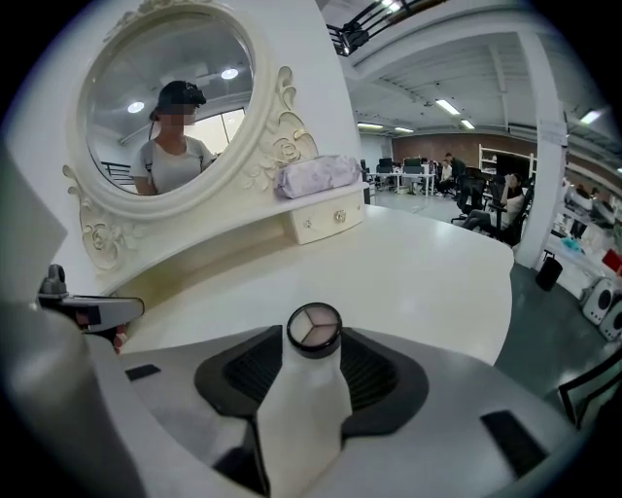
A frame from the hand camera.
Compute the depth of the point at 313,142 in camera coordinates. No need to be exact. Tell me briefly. The point at 313,142 lies at roughly 31 cm from the camera.
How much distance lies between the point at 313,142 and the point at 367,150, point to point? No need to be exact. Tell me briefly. The point at 313,142 and the point at 367,150 sit about 534 cm from each other.
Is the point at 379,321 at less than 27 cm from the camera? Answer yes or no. yes
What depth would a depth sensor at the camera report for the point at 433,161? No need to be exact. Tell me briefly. The point at 433,161 lies at roughly 361 cm from the camera.
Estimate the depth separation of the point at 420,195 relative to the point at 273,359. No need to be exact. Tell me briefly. The depth of the point at 420,195 exceeds that of the point at 273,359 by 410 cm.
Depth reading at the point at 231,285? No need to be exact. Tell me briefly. The point at 231,285 lies at roughly 22 cm from the camera.
